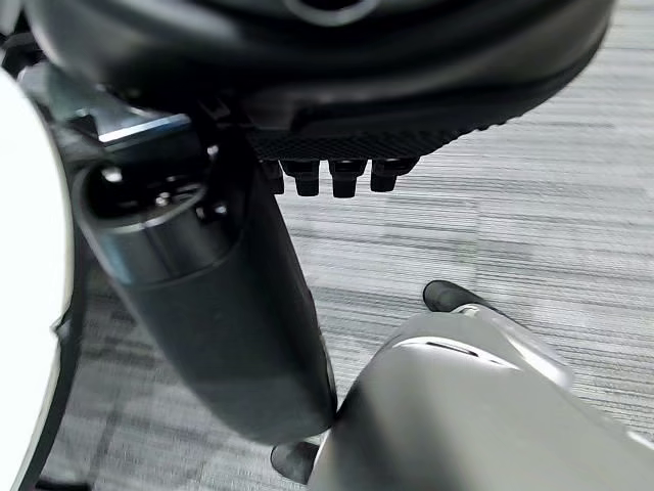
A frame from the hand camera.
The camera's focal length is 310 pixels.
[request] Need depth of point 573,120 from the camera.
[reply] 62.8 cm
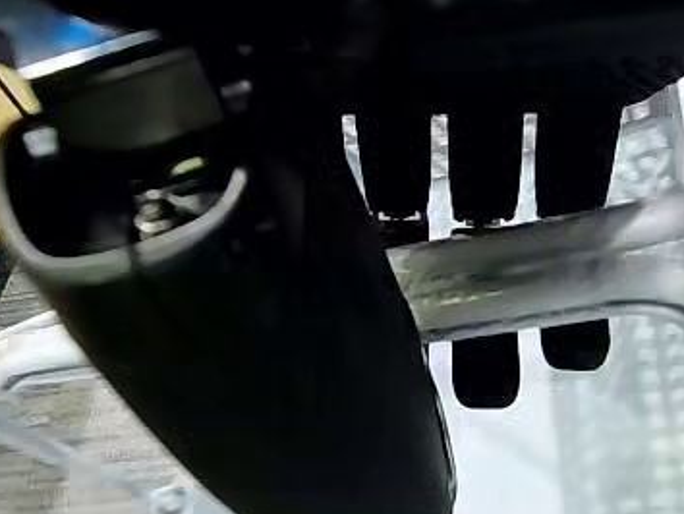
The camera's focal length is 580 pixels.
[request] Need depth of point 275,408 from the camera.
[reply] 6.6 cm
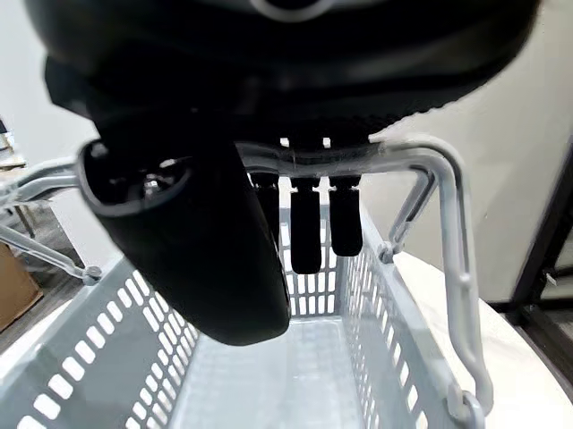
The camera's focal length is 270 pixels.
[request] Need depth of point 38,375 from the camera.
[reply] 17.4 cm
